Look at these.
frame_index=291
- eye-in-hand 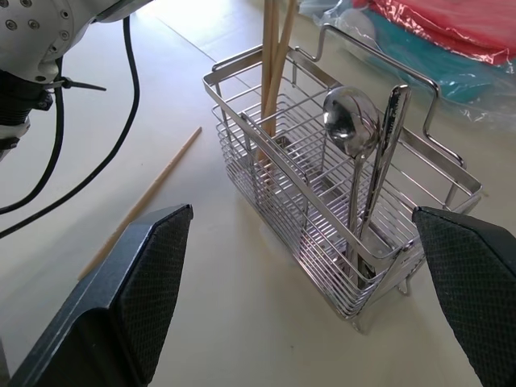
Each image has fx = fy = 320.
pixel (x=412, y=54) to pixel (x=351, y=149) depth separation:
8.9 inches
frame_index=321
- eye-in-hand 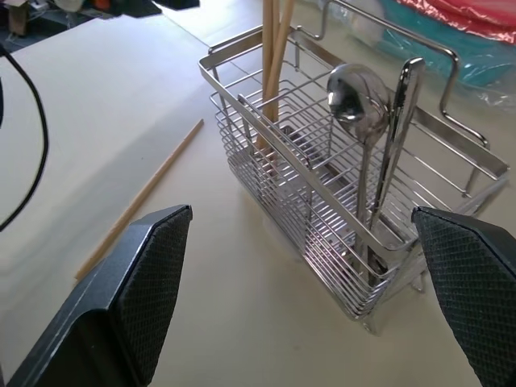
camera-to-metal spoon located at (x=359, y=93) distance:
7.2 inches
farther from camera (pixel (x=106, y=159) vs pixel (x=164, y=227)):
Pixel (x=106, y=159)
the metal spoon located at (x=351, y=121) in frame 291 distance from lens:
7.8 inches
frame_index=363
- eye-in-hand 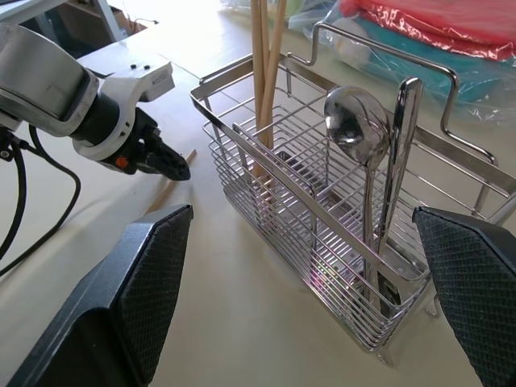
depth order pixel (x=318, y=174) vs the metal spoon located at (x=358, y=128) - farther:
Pixel (x=318, y=174)
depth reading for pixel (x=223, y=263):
12.3 inches
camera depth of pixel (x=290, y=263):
11.7 inches
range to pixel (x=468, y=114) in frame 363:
15.0 inches
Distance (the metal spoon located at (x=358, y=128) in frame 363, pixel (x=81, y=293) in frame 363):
6.3 inches
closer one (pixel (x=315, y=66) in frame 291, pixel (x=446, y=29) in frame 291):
Pixel (x=315, y=66) in frame 291
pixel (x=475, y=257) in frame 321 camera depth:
2.9 inches
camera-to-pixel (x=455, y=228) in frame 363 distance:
3.2 inches
